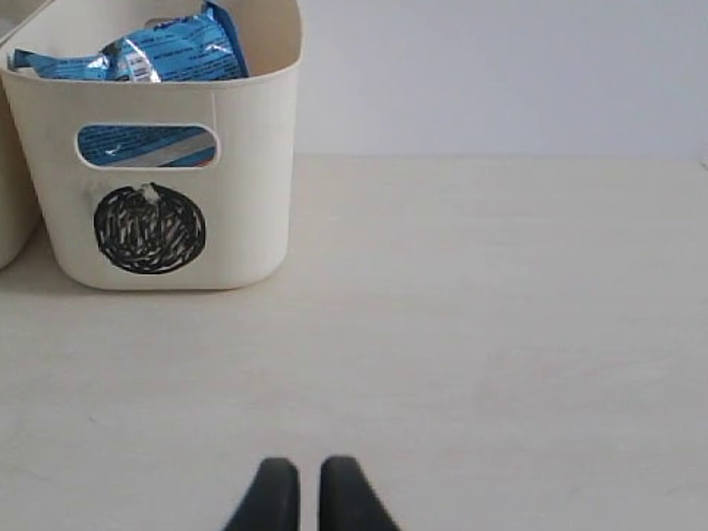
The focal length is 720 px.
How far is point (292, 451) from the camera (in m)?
0.36
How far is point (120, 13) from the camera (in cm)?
59.1
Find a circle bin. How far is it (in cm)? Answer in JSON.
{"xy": [230, 201], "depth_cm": 43.4}
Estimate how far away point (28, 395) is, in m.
0.39
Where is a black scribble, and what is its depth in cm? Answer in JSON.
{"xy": [150, 226], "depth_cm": 44.0}
